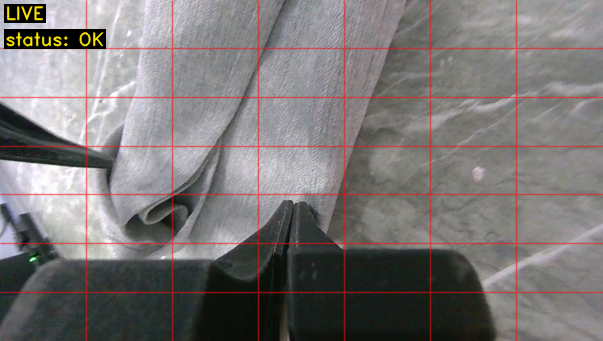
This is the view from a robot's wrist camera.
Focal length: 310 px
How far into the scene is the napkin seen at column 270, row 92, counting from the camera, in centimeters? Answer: 15.8cm.
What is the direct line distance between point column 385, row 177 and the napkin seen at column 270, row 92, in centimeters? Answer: 7.2cm.
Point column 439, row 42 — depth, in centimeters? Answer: 11.5cm.
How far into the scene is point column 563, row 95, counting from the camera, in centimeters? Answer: 9.6cm.
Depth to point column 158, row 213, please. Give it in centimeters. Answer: 18.9cm.
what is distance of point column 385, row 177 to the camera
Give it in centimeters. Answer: 13.4cm.
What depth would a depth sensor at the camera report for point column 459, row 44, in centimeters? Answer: 11.1cm.
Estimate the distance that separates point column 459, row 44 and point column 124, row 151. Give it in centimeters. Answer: 19.6cm.
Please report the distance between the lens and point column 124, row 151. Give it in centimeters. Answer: 19.7cm.
